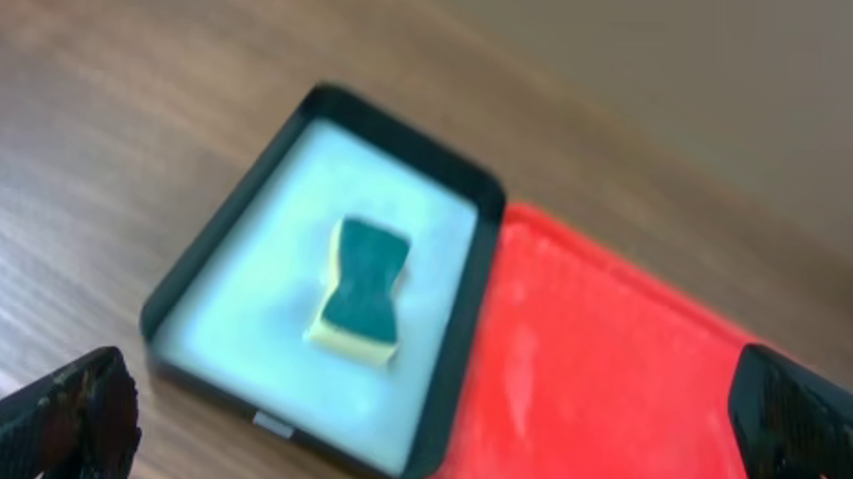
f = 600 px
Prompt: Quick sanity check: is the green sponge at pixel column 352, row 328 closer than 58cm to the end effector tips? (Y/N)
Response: Y

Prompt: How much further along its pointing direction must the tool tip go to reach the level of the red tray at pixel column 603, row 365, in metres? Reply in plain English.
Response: Depth-wise, along the approach, the red tray at pixel column 603, row 365 lies in front of the fingers by 0.298m.

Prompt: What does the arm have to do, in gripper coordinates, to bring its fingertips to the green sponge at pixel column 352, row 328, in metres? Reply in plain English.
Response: Measured from the fingertips in the gripper frame, the green sponge at pixel column 352, row 328 lies 0.051m to the left, 0.185m down and 0.223m forward.

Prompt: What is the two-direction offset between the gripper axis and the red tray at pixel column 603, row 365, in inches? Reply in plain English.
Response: In the gripper's own frame, pointing the fingers straight at the red tray at pixel column 603, row 365 calls for a shift of 5.5in to the right and 11.4in down.

